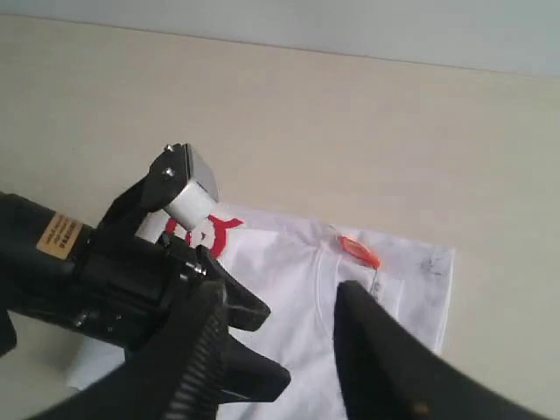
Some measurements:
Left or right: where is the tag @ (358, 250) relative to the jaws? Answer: Confirmed: right.
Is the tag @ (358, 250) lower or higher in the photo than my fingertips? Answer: The tag @ (358, 250) is higher in the photo.
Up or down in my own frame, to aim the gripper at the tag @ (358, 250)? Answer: You'd move down.
